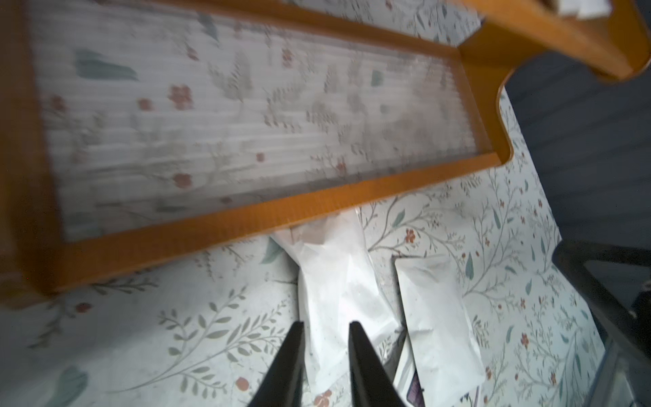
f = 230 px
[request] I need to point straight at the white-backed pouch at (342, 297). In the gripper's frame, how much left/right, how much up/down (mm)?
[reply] 14 millimeters right, 58 millimeters down
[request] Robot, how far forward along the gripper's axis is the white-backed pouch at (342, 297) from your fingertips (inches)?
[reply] 2.7 inches
